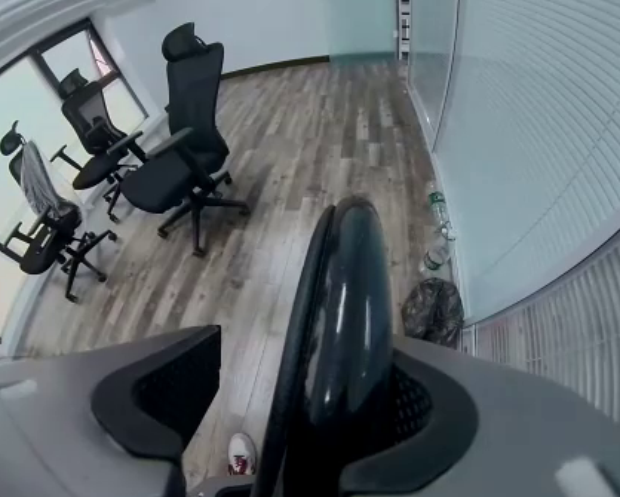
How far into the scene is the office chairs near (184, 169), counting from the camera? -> Maybe 92.2 cm.
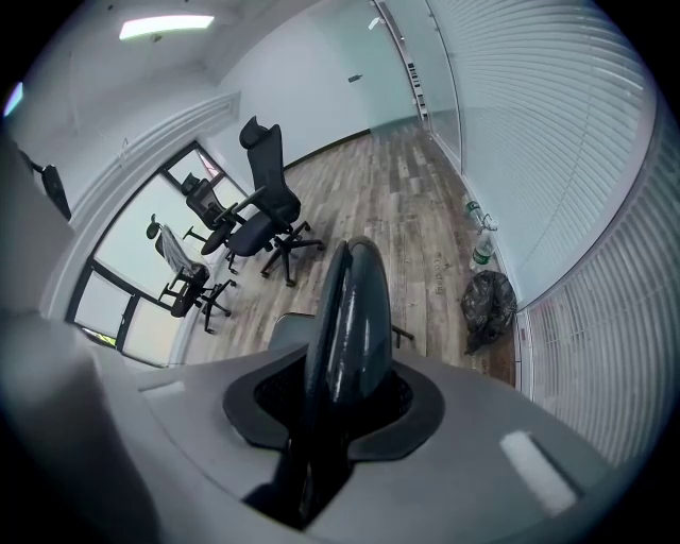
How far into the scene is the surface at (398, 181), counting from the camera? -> Maybe 131.0 cm.
